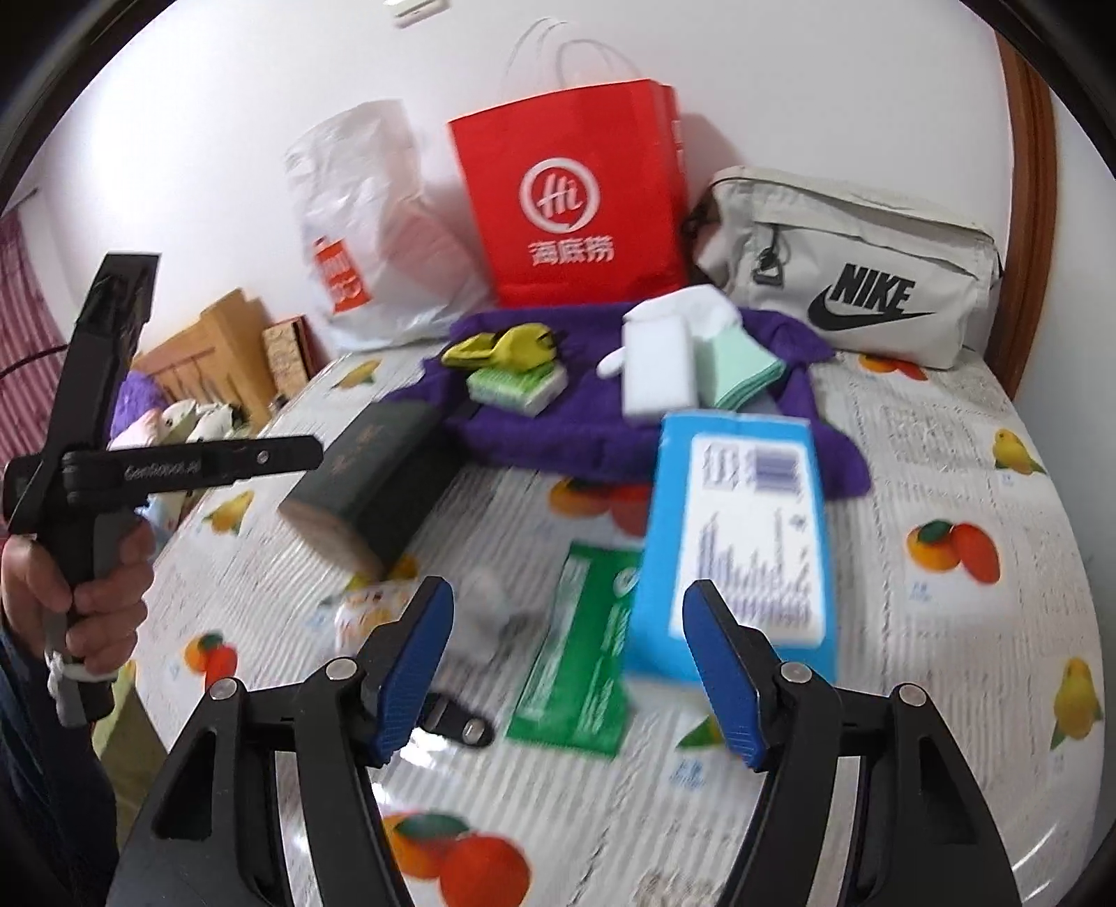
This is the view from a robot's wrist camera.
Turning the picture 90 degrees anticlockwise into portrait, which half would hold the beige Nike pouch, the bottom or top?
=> Top.
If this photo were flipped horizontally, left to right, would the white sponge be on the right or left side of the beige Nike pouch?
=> Right.
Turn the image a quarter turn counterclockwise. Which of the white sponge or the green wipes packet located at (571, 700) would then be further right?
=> The green wipes packet.
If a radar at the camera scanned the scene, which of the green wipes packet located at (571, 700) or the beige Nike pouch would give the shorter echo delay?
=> The green wipes packet.
